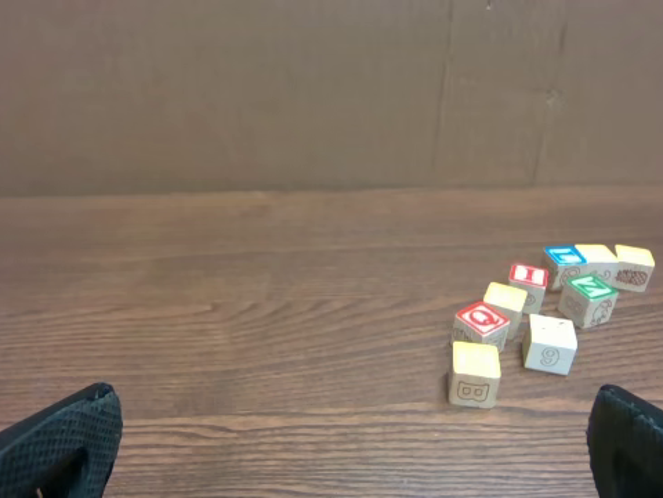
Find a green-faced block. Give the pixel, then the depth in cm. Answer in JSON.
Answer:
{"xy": [590, 299], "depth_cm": 34.7}

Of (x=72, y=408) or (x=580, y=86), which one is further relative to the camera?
(x=580, y=86)

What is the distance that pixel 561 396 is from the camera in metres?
0.303

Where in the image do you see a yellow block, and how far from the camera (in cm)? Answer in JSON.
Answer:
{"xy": [479, 370], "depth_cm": 28.6}

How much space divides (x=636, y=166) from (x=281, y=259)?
0.526 metres

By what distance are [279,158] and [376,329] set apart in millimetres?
320

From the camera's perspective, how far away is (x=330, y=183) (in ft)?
2.045

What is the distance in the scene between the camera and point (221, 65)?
1.797 feet

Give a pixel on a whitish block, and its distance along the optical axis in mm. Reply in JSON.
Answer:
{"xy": [550, 343], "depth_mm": 307}

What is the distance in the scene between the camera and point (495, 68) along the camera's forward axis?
0.550 metres

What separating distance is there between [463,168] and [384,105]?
14.0 cm

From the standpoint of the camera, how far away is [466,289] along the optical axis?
0.413 meters

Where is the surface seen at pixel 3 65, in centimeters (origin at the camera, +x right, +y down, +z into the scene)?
(-39.7, -22.2, 55.4)

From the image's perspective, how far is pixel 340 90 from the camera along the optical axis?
562 millimetres

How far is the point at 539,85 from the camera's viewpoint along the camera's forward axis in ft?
1.839

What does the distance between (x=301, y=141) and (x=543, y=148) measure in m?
0.329

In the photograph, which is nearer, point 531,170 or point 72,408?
point 72,408

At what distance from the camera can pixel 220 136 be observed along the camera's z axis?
1.937 feet

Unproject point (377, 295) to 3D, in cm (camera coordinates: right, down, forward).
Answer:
(4.2, 4.2, 40.8)

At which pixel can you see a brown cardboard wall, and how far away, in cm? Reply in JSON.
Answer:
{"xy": [347, 96], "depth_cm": 56.6}
